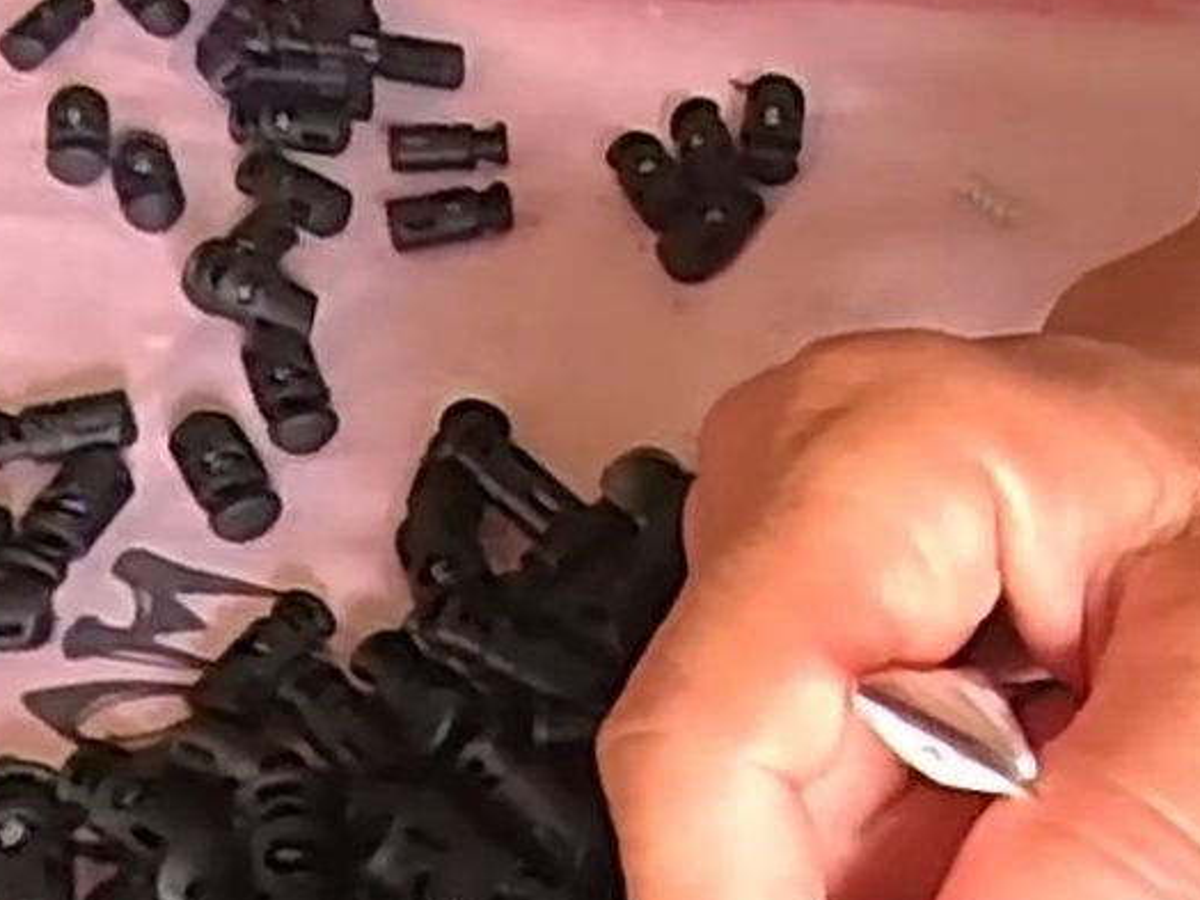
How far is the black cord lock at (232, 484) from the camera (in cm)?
33.2
